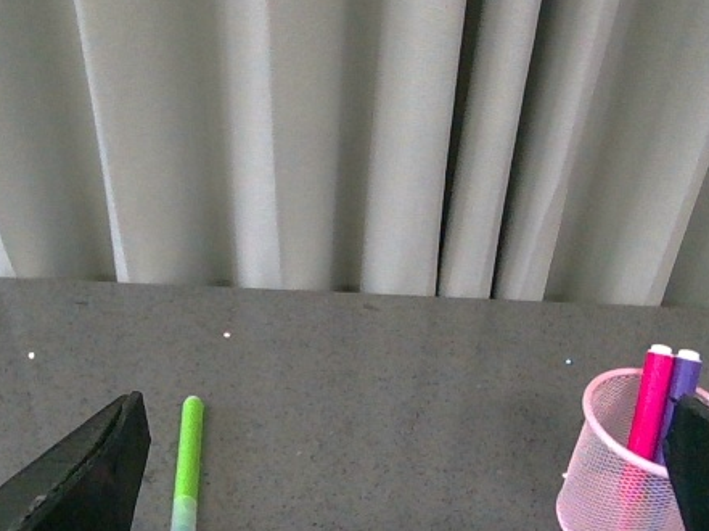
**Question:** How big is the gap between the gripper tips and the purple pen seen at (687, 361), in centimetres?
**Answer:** 32.2 cm

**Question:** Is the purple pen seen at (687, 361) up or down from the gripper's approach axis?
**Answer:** down

